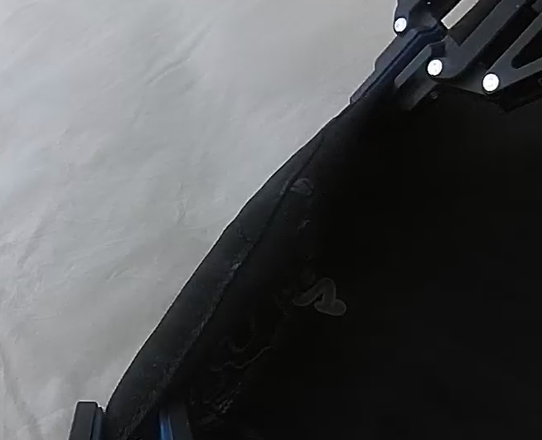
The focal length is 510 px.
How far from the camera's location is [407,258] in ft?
0.763

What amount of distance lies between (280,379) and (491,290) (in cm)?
10.8

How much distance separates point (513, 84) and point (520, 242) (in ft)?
0.295

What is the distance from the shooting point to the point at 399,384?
199mm

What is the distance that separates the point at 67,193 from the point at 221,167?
8.4 centimetres

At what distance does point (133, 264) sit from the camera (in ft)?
0.763

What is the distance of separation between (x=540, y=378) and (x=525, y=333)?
2.2 cm

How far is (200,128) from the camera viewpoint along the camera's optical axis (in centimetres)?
29.6

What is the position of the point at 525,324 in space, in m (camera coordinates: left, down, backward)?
(-0.120, 0.042, -0.215)

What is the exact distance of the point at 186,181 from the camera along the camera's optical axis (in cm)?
26.9

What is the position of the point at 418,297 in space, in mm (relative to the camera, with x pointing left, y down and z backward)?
(-66, 32, -222)

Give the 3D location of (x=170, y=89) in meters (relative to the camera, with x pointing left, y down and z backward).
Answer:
(0.061, -0.084, -0.321)

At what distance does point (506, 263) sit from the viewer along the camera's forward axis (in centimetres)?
23.3

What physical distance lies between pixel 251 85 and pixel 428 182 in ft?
0.424

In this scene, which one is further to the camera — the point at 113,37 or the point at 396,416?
the point at 113,37

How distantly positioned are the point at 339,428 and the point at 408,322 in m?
0.055

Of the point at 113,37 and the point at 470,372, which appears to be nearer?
the point at 470,372

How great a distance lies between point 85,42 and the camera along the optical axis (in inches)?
14.39

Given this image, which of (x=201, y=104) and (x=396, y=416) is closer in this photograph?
(x=396, y=416)

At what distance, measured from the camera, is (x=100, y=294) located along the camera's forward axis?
0.727 ft

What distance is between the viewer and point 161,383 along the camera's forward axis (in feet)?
0.380
